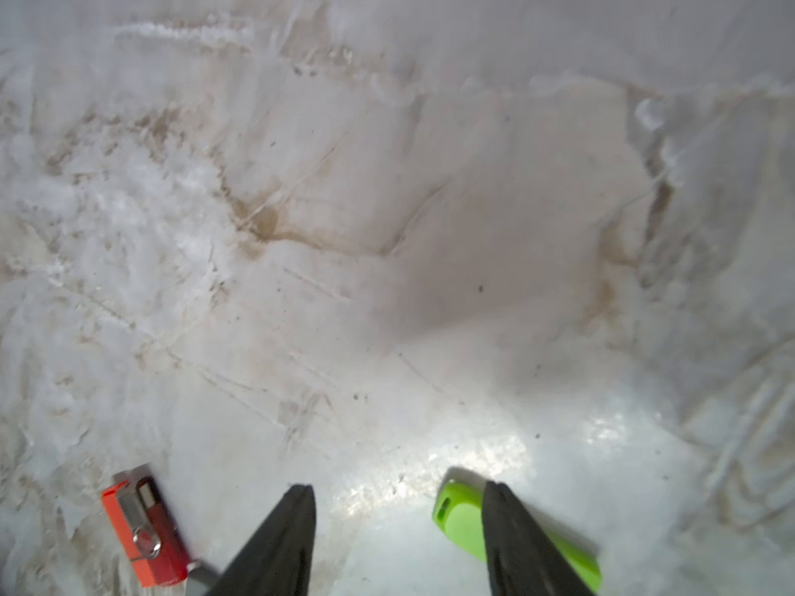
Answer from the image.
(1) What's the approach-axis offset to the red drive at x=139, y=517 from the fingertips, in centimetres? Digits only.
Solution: 5.0
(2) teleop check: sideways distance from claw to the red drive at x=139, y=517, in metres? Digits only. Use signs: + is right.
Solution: -0.136
